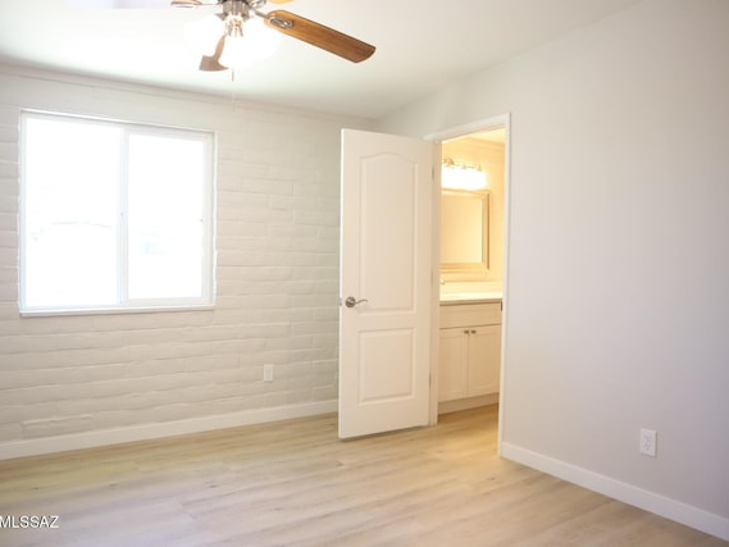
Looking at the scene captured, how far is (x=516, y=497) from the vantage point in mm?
2803

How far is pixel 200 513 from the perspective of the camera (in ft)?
8.53

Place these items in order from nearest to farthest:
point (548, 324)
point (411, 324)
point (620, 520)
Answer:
point (620, 520)
point (548, 324)
point (411, 324)

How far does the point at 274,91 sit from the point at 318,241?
1202mm

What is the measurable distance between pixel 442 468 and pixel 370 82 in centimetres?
250

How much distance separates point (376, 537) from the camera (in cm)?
237

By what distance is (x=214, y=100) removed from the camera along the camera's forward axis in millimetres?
3984

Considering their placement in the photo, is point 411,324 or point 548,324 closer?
point 548,324

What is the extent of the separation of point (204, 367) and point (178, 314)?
43 cm

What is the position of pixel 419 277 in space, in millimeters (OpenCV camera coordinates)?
(394, 28, 3967)

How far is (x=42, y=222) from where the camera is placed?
3.51 meters

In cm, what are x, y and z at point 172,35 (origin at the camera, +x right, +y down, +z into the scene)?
(-102, -127, 292)

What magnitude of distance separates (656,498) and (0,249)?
3.83 metres

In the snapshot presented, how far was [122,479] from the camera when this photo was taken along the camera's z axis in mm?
3007

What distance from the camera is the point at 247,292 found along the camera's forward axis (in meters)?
4.14

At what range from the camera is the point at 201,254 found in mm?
4013

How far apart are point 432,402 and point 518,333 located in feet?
3.46

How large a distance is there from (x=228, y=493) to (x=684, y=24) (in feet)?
10.2

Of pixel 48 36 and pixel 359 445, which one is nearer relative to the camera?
pixel 48 36

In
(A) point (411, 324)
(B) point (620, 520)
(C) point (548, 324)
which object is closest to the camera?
(B) point (620, 520)

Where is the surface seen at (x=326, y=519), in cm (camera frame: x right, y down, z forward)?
(-18, 113, 254)

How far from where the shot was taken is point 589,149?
291 centimetres
